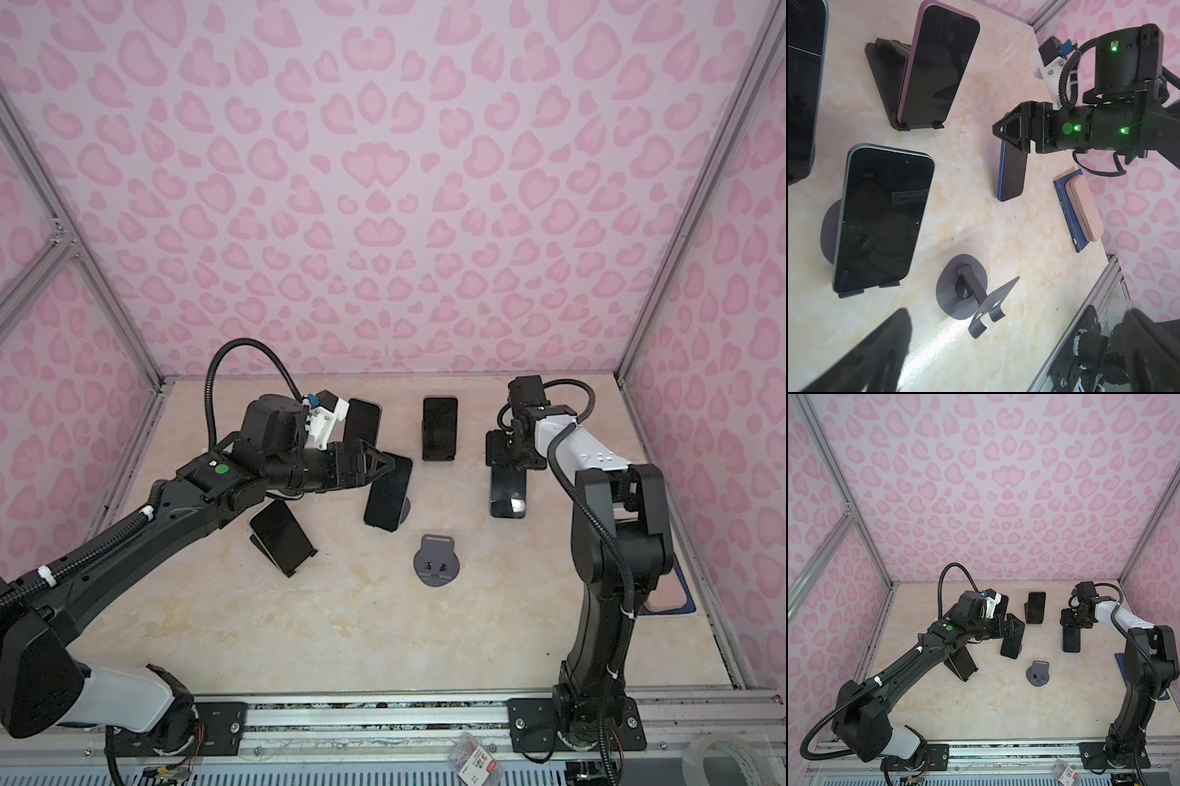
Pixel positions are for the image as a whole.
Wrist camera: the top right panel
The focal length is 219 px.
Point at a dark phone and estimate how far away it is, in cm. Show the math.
Pixel: (881, 219)
Endpoints: (854, 295), (891, 147)
Size in pixels = √((891 − 854)² + (295 − 147)²) = 153 px
Real size ≈ 15.1 cm
Distance = focal length × real size / size in pixels = 219 × 15.1 / 153 = 21.6 cm
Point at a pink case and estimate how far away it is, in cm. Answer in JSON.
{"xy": [1082, 210], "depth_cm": 56.3}
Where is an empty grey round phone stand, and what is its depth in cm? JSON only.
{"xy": [963, 287], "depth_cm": 32.7}
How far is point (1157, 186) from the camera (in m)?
0.60
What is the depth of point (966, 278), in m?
0.32
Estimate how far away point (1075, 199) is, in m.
0.56
